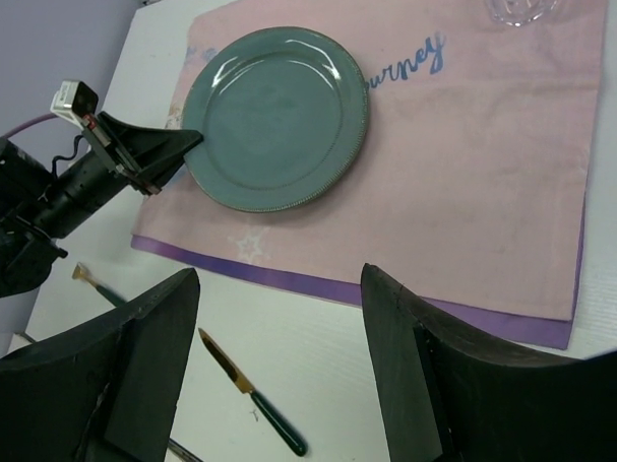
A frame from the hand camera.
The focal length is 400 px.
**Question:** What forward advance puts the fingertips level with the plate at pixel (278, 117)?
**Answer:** It's 32.5 centimetres.

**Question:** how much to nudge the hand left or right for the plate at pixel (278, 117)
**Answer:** About 1.2 centimetres left, I think.

